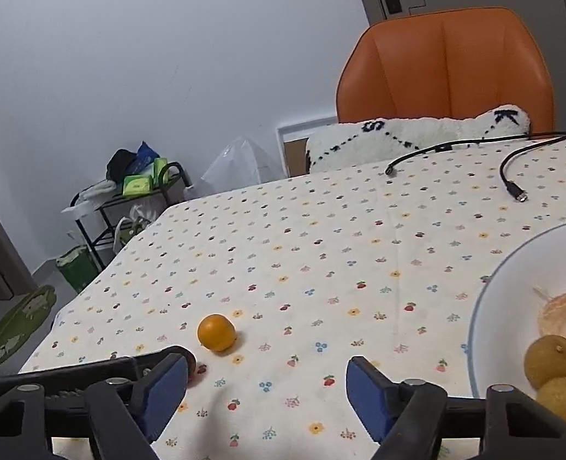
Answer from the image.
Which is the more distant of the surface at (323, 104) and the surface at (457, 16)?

The surface at (323, 104).

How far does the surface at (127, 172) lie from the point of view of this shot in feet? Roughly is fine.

I'd estimate 6 ft.

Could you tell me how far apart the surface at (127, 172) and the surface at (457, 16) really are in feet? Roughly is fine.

I get 5 ft.

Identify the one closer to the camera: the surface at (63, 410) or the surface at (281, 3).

I'd say the surface at (63, 410).

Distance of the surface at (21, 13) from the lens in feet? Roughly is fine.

About 5 ft from the camera.

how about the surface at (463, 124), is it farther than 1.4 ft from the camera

yes

